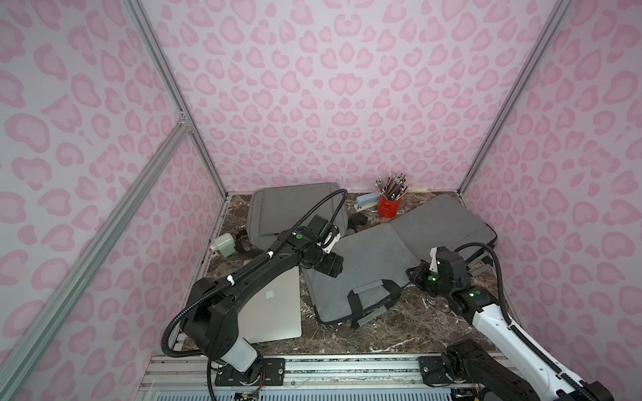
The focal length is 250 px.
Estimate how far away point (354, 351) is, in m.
0.789
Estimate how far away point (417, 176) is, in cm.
121.1
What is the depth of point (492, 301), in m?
0.562
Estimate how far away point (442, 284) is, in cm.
67.0
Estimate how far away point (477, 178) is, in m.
1.166
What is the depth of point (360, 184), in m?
1.231
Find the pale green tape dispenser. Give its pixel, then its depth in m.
(224, 243), 0.961 m
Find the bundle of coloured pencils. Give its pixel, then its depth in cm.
(395, 187), 104.5 cm
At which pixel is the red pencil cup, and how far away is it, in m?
(387, 209), 1.084 m
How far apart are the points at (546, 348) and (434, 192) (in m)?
0.710
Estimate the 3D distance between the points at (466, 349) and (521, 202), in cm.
57.7
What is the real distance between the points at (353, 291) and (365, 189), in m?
0.585
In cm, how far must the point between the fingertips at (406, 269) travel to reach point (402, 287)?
6.2
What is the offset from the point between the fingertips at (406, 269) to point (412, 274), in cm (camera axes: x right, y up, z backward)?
-1.2, 0.7, 9.5
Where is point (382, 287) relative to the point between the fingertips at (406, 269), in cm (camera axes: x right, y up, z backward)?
-8.0, -6.1, -0.6
